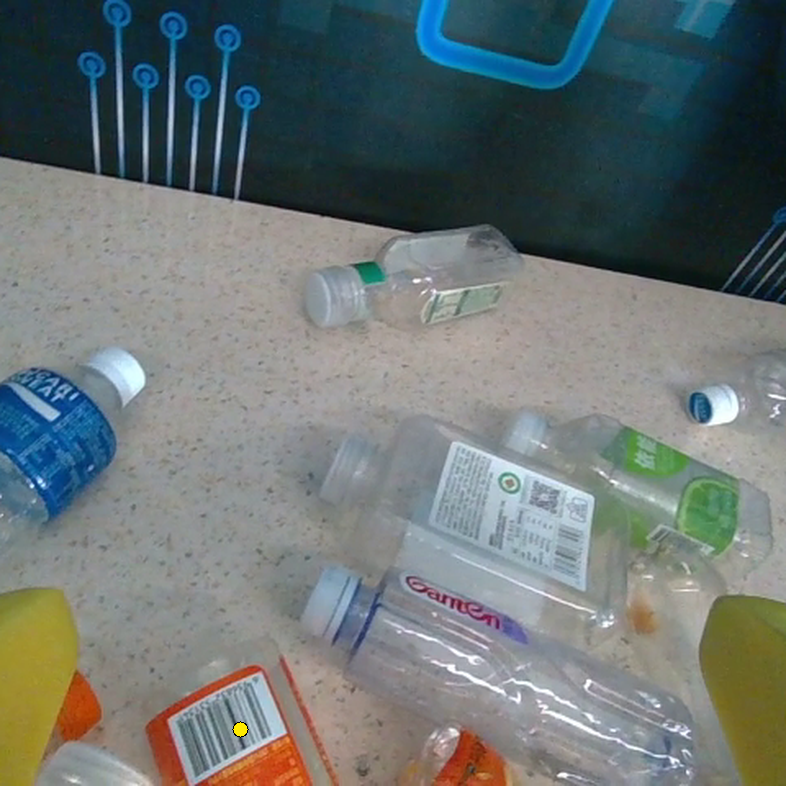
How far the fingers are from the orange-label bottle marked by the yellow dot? 6.5 inches
